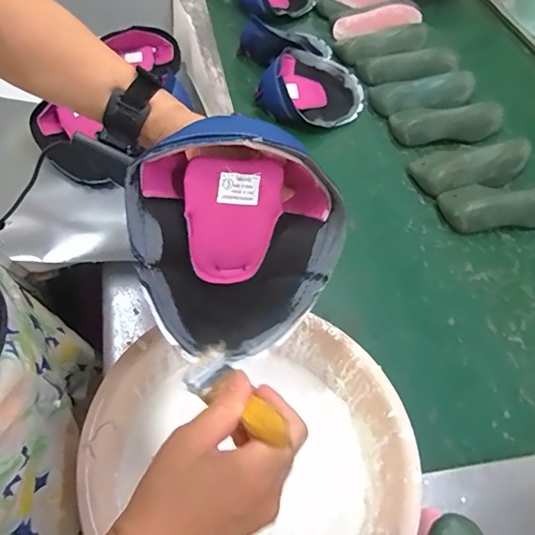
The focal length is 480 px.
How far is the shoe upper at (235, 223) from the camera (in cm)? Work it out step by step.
Endpoints: (235, 115), (235, 360)
True size ≈ 21.2 cm
Size in pixels = 360 − 115 = 245 px
Depth = focal length × true size / size in pixels = 480 × 21.2 / 245 = 41.5 cm
